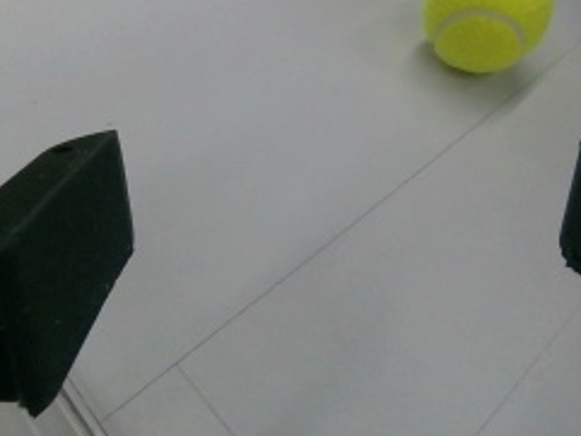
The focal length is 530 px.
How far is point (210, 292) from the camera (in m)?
0.207
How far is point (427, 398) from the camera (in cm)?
19.1
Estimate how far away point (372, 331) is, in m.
0.204
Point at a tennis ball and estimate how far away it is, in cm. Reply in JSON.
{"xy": [488, 6], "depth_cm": 25.3}
